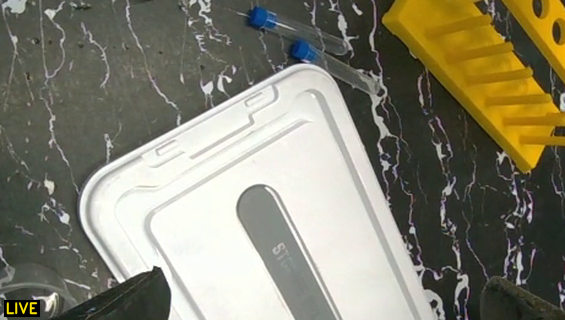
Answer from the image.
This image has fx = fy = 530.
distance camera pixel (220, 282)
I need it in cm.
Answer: about 38.4 cm
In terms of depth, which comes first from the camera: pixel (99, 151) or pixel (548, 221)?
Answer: pixel (99, 151)
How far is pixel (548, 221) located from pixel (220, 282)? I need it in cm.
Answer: about 39.9 cm
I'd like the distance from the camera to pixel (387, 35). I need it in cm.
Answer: about 46.3 cm
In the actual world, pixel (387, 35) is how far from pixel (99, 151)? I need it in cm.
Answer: about 25.6 cm
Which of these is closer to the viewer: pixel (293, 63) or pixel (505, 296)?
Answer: pixel (505, 296)
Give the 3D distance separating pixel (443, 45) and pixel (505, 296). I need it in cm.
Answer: about 39.1 cm
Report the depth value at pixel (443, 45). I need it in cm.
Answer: about 47.5 cm
